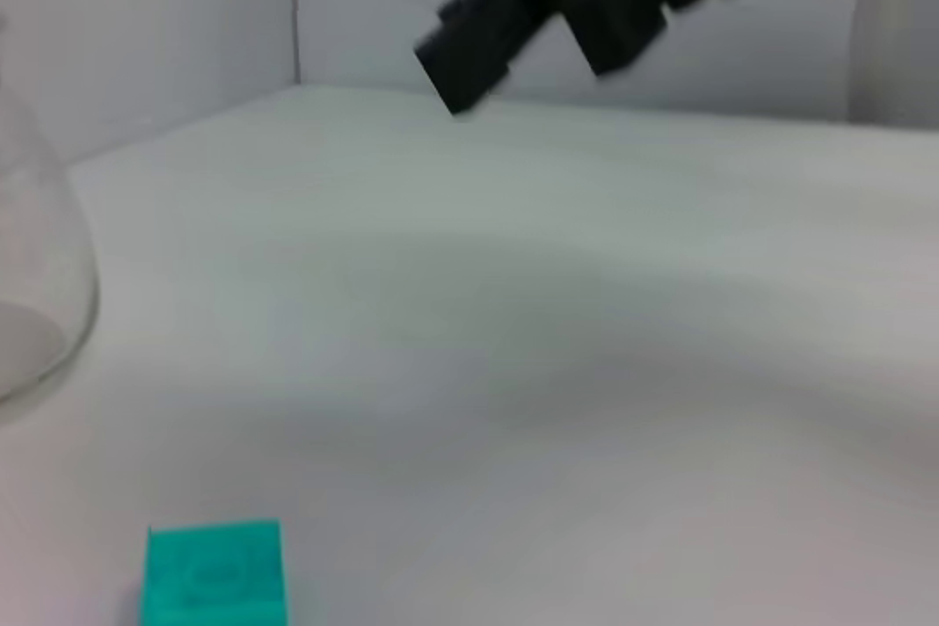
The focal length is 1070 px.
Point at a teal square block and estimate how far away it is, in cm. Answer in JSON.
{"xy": [213, 577], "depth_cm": 24.5}
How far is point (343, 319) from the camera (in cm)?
40.8
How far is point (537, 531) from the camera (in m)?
0.278
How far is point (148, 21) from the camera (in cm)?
67.0
